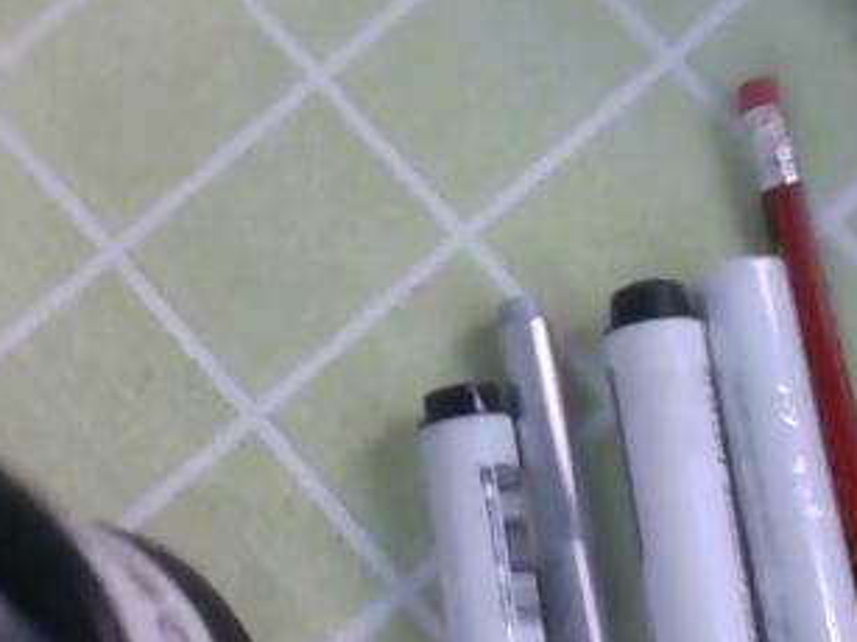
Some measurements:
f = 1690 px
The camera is 0.281 metres above the tabletop.
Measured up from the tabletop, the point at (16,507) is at 0.095 metres.
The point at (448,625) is 0.000 metres above the tabletop.
